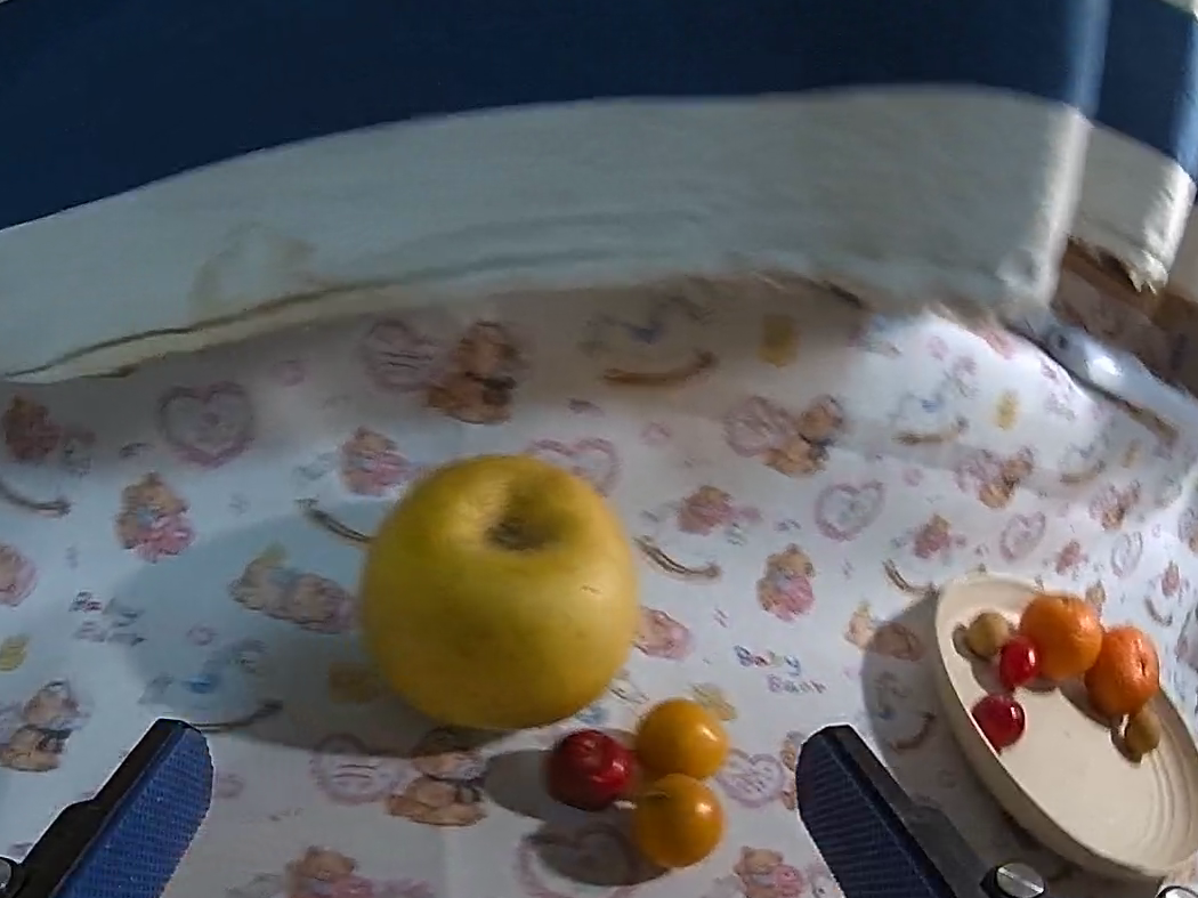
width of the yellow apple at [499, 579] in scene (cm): 7.9
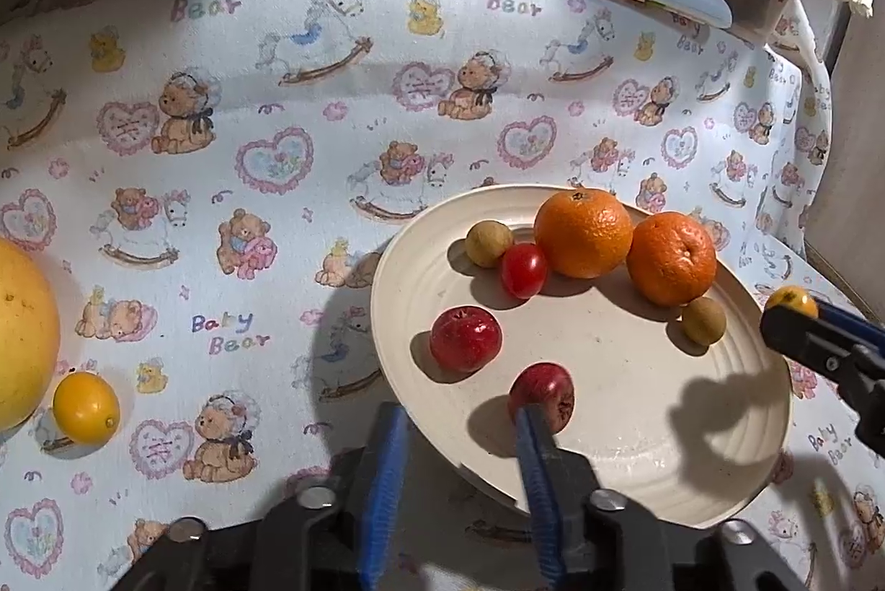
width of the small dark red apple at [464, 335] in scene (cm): 2.7
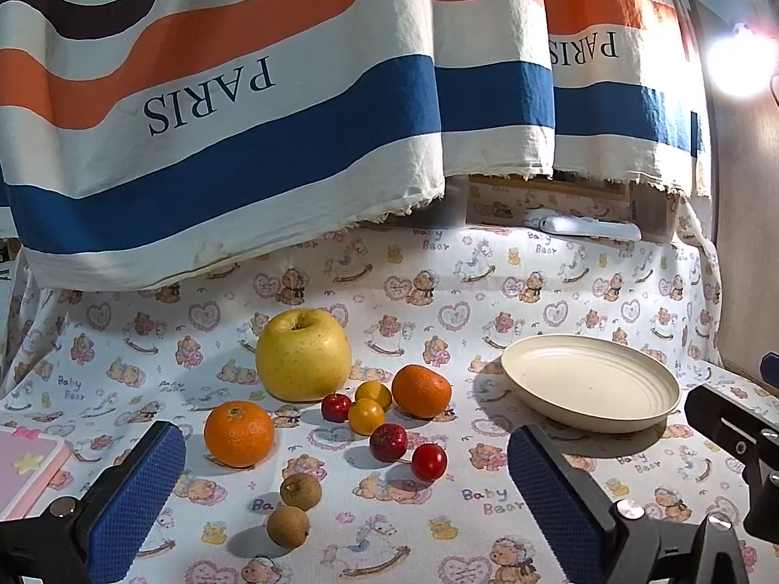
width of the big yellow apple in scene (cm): 8.1
